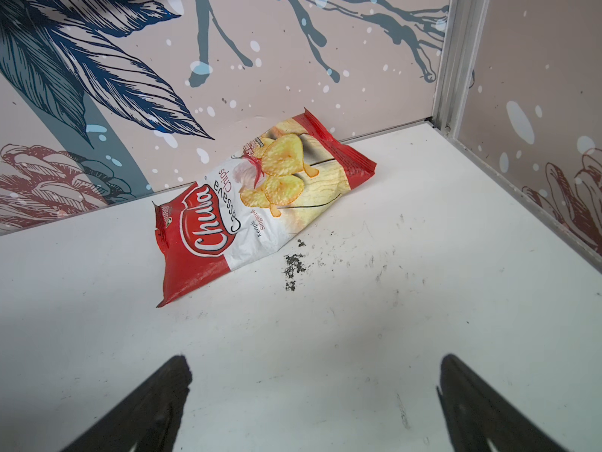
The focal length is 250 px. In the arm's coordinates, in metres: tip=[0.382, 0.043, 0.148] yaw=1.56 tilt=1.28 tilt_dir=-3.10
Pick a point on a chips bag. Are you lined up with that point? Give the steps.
Chips bag: at (233, 219)
Spot straight below the gripper: (342, 436)
Error right in the image ~ -0.117 m
Error up in the image ~ 0.204 m
Image right, in the arm's axes = (cos(yaw), sin(yaw)) = (cos(1.56), sin(1.56)) = (0.011, 1.000)
Image up, in the arm's axes = (-sin(yaw), cos(yaw)) = (-1.000, 0.011)
Move = error right * image right + error up * image up = -0.117 * (0.011, 1.000) + 0.204 * (-1.000, 0.011) = (-0.205, -0.115) m
Goal = tip + move = (0.382, 0.043) + (-0.205, -0.115) = (0.177, -0.072) m
Length of the move = sqrt((-0.205)**2 + (-0.115)**2) = 0.235 m
Lined up (within 0.02 m)? 0.235 >= 0.02, so no
